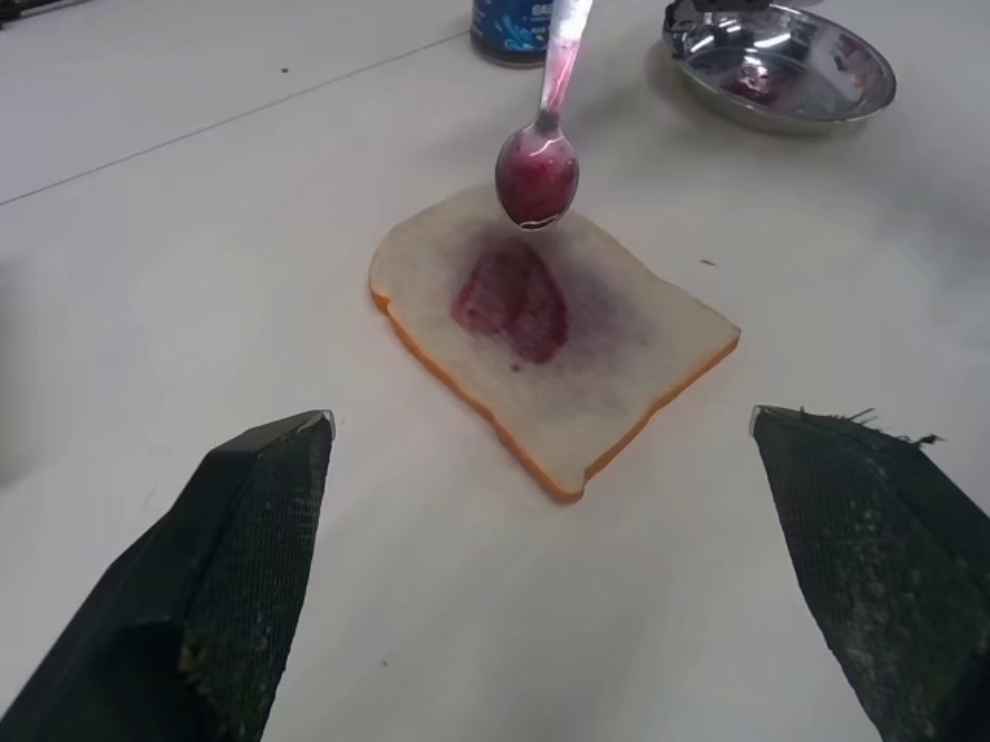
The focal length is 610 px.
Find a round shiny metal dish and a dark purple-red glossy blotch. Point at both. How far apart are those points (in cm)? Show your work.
Round shiny metal dish: pixel (781, 61), depth ≈ 39.2 cm
Dark purple-red glossy blotch: pixel (512, 302), depth ≈ 24.1 cm
Gap across the image ≈ 25.3 cm
Depth gap = 39.2 - 24.1 = 15.1 cm
Distance = √(gap across the image² + depth gap²) = √(25.3² + 15.1²) = 29.5 cm
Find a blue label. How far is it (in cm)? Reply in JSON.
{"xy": [512, 30], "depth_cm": 34.2}
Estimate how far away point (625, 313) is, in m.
0.24
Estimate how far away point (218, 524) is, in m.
0.07
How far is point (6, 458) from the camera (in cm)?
19.6
